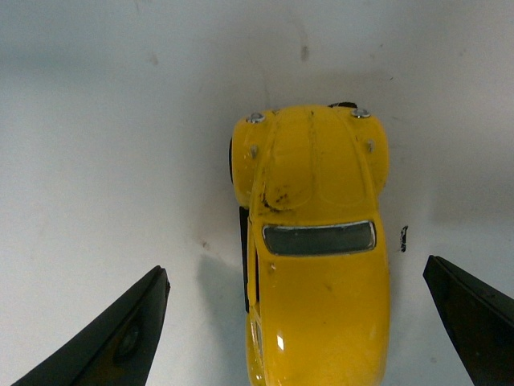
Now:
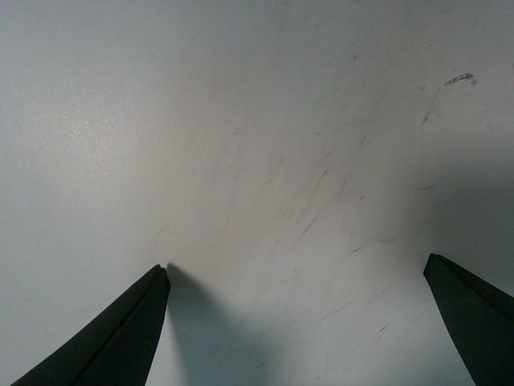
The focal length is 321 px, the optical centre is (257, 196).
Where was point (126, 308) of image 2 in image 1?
on the gripper
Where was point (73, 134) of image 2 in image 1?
out of view
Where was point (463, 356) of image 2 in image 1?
on the gripper
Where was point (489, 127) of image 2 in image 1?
out of view
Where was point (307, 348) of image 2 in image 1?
out of view
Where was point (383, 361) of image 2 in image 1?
out of view
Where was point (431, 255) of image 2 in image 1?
on the gripper
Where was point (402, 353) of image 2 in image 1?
out of view
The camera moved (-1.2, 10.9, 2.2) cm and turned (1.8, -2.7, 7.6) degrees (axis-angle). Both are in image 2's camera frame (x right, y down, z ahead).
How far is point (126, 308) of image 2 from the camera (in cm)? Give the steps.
In image 1: it moves with the camera, so can't triangulate
Estimated depth ~ 7.7 cm
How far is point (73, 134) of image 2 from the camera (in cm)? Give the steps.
In image 1: out of view, so can't triangulate
Estimated depth ~ 9.5 cm
